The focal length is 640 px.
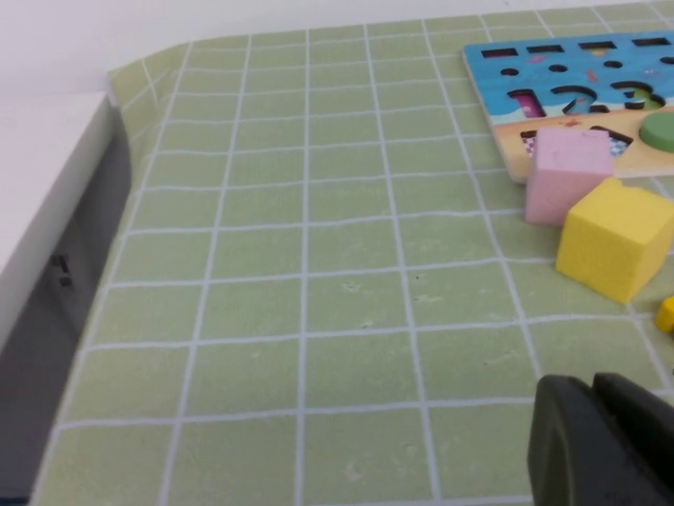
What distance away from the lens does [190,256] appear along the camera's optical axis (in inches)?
12.98

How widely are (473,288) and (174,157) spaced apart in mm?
213

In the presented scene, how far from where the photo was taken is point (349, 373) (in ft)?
0.870

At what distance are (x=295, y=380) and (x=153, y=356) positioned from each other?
0.064m

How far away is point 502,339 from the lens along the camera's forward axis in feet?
0.902

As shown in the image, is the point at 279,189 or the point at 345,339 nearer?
the point at 345,339

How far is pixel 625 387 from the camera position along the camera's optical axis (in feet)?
0.349

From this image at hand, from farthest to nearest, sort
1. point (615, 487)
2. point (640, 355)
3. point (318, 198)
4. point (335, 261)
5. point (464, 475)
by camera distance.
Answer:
point (318, 198), point (335, 261), point (640, 355), point (464, 475), point (615, 487)

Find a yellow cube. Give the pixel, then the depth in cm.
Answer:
[613, 237], 27.2 cm

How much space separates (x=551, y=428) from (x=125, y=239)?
28.5 cm

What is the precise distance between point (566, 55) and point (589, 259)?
249 millimetres

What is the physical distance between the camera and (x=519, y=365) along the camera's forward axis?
10.38 inches

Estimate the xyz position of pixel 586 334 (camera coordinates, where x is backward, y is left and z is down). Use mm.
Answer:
(-275, -105, 32)

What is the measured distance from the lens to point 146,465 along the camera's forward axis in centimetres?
23.6

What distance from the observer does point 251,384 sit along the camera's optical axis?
0.263 meters

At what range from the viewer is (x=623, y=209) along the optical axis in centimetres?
28.1

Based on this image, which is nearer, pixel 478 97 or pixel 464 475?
pixel 464 475

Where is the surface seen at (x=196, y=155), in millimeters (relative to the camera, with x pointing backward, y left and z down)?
(-409, 91, -66)

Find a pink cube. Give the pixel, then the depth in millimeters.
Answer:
[568, 174], 309 millimeters
